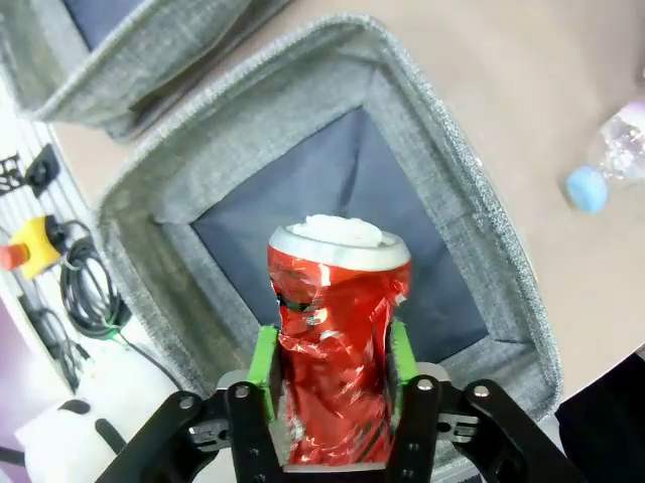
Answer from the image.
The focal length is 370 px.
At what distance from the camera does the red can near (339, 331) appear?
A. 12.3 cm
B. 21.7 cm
A.
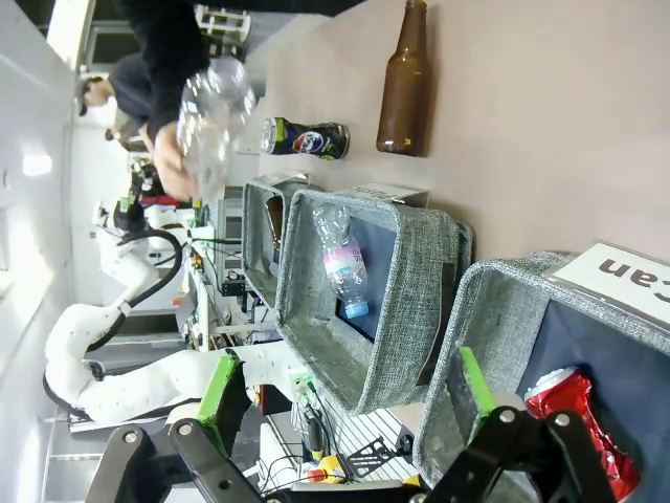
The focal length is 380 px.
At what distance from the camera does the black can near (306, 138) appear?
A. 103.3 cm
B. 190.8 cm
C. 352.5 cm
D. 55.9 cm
D.
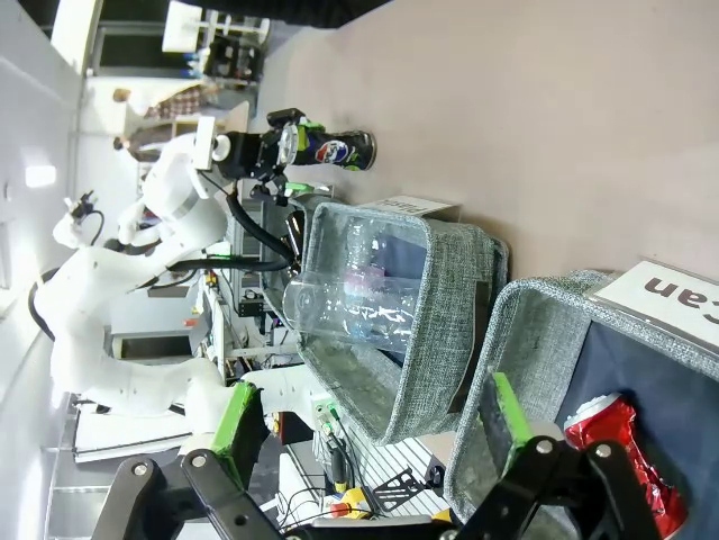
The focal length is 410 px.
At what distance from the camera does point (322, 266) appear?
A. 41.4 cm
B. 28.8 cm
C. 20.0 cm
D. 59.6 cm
D.
